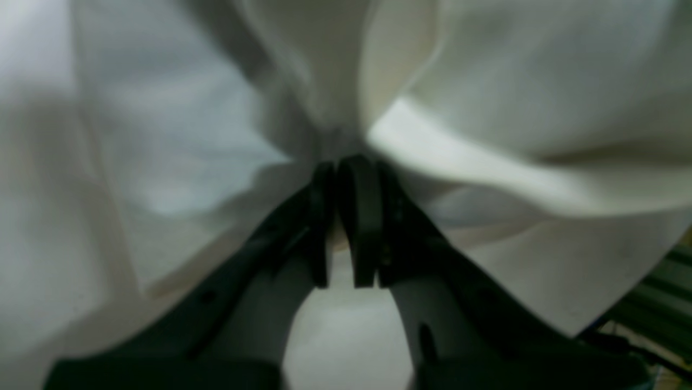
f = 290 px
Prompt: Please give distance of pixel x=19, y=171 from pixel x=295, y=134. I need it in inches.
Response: 4.2

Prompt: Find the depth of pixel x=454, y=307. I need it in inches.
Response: 2.4

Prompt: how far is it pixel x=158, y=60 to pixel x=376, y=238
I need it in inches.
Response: 4.2

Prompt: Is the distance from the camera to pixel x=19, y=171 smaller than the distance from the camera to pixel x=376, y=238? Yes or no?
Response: no

